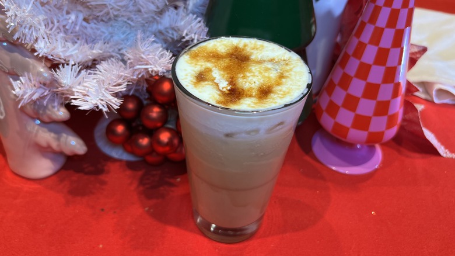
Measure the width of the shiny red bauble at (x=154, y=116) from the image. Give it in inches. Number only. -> 0.9
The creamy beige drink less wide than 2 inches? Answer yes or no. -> no
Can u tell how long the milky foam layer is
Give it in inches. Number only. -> 3.6
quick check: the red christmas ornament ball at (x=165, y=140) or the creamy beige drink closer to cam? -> creamy beige drink
